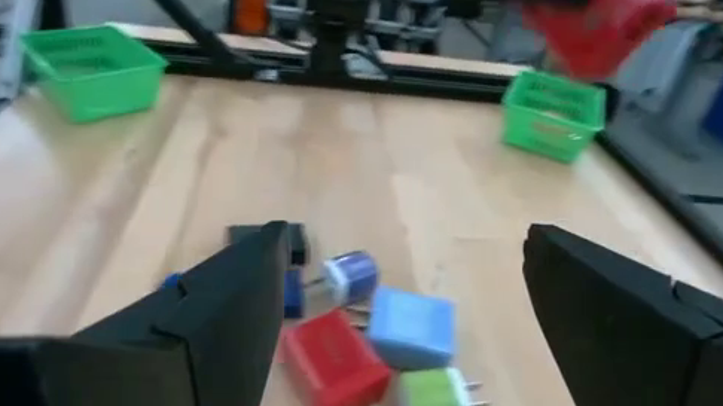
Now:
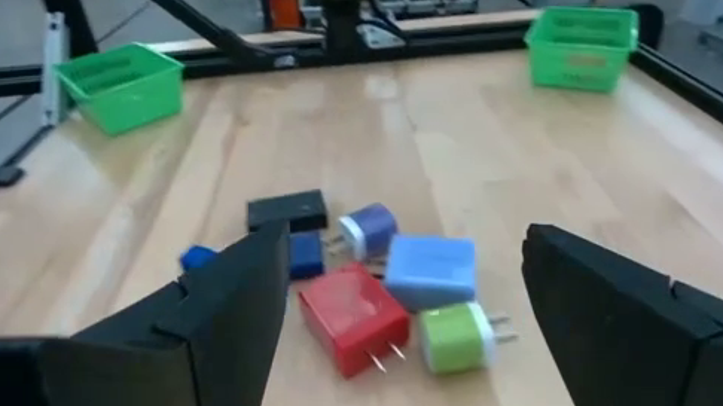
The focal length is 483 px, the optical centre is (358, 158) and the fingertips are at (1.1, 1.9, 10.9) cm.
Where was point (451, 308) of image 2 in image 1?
[431, 372]
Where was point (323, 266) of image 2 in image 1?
[302, 309]
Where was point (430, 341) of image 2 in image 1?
[410, 404]
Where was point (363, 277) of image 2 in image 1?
[345, 326]
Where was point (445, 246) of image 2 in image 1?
[427, 305]
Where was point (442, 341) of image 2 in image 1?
out of view
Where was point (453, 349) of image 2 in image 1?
out of view
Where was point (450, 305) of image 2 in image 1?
[429, 369]
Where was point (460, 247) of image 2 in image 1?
[439, 308]
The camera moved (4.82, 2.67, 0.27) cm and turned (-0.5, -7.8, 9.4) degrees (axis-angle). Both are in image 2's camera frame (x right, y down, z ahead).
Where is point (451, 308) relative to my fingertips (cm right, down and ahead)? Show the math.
Same point in image 1: (431, 372)
Lens distortion: small
Without the rotation = (431, 372) rotated by (0.5, 7.8, -9.4) degrees = (535, 354)
Disparity in x = 535 - 451 = 84 px
Pixels from centre = 535 - 358 = 177 px
Depth = (focal length * move right - pixels from centre * move ahead) / disparity = (483 * 4.82 - 177 * 0.27) / 84 = (2328.06 - 47.79) / 84 = 2280.27 / 84 = 27.1 cm
Right of the camera = (x - centre x) * depth / focal length = (451 - 358) * 27.1 / 483 = 5.2 cm
Down from the camera = (y - centre y) * depth / focal length = (308 - 158) * 27.1 / 483 = 8.4 cm
Offset = (right, down, depth) - fingertips = (5.2, 8.4, 27.1) - (1.1, 1.9, 10.9) = (4.1, 6.5, 16.2) cm
Between the fingers? no
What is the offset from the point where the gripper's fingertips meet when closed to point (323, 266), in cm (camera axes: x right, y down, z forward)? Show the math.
Same point in image 1: (302, 309)
Lens distortion: small
Without the rotation = (302, 309) rotated by (0.5, 7.8, -9.4) degrees = (393, 306)
Disparity in x = 393 - 323 = 70 px
Pixels from centre = 393 - 358 = 35 px
Depth = (focal length * move right - pixels from centre * move ahead) / disparity = (483 * 4.82 - 35 * 0.27) / 70 = (2328.06 - 9.45) / 70 = 2318.61 / 70 = 33.1 cm
Right of the camera = (x - centre x) * depth / focal length = (323 - 358) * 33.1 / 483 = -2.4 cm
Down from the camera = (y - centre y) * depth / focal length = (266 - 158) * 33.1 / 483 = 7.4 cm
Offset = (right, down, depth) - fingertips = (-2.4, 7.4, 33.1) - (1.1, 1.9, 10.9) = (-3.5, 5.5, 22.2) cm
Between the fingers? no
